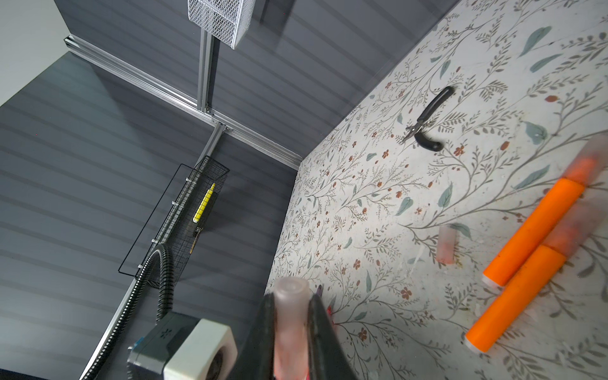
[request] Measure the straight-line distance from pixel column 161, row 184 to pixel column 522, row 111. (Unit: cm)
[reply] Roughly 87.3 cm in a straight line.
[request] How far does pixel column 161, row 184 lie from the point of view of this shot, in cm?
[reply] 74.1 cm.
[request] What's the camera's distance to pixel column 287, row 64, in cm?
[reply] It's about 63.0 cm away.
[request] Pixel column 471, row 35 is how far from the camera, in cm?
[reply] Maybe 32.9 cm.
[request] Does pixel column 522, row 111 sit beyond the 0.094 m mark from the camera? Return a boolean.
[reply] true
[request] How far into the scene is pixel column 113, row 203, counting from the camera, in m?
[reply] The camera is 0.669 m from pixel column 113, row 203.
